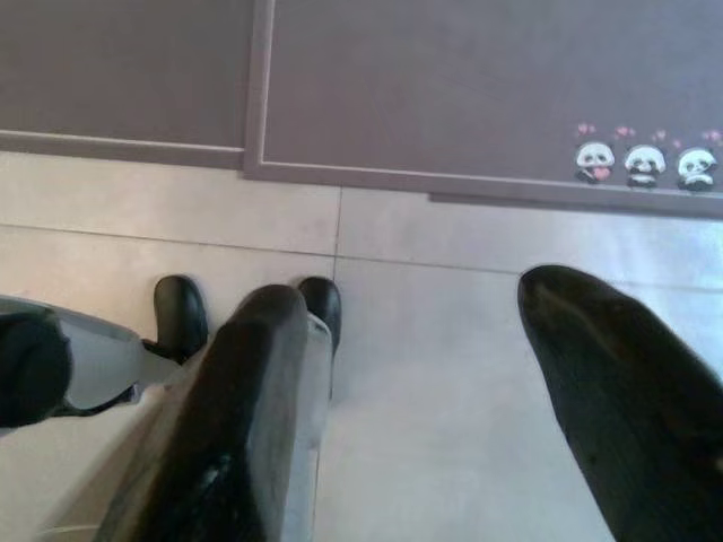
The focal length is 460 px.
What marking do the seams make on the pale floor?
The seams form thin dark lines that cross each other, dividing the floor into tiles.

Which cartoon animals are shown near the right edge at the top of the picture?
Pandas

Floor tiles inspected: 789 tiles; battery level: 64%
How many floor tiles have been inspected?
789 tiles

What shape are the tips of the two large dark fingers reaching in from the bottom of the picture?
The tips are rounded.

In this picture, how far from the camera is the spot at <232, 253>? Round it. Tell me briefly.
About 65 centimetres.

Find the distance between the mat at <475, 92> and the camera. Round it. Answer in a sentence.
It's roughly 59 centimetres from the lens.

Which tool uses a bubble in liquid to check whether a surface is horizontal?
A spirit level

